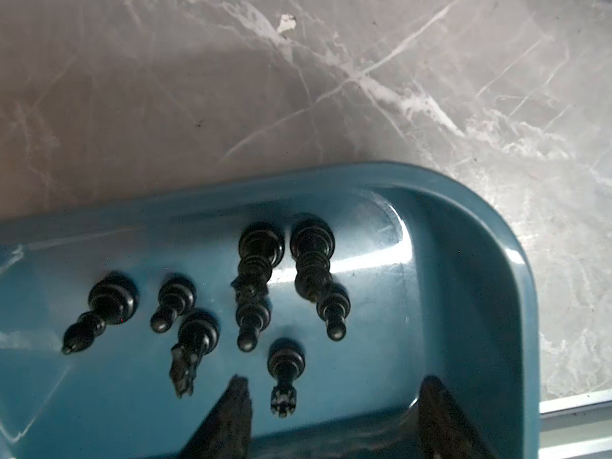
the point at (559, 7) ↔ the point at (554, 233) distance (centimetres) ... 9.4
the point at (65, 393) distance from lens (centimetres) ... 18.5
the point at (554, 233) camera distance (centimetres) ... 16.0
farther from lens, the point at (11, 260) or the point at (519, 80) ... point at (11, 260)
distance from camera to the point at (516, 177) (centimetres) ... 15.2
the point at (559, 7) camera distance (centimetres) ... 12.8
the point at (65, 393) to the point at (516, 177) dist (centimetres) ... 23.2
